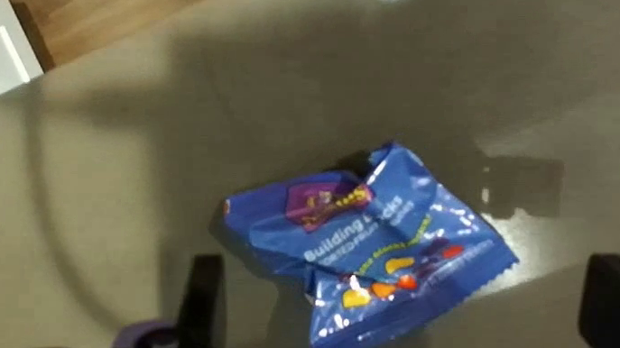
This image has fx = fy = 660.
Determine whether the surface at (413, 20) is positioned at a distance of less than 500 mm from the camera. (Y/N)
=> Y
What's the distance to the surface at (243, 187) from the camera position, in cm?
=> 21.7 cm
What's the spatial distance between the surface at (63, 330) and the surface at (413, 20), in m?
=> 0.159 m
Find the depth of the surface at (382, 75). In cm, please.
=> 20.8 cm
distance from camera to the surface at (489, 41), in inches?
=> 8.0 in
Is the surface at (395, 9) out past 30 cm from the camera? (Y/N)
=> N
